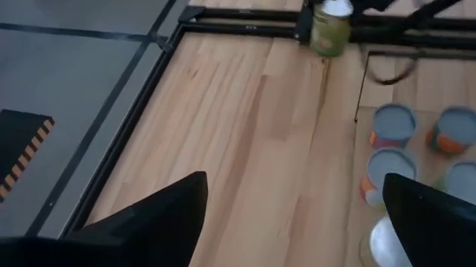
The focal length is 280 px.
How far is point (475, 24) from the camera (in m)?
0.597
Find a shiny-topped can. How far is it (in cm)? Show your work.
Location: (459, 129)
Edge pixels: (444, 152), (473, 110)
Span in pixels = sqrt((473 - 444)^2 + (152 - 110)^2) = 51 px
True span ≈ 7.3 cm
Depth = focal length * true span / span in pixels = 280 * 7.3 / 51 = 40.1 cm
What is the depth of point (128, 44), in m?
2.144
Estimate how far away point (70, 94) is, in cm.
197.6
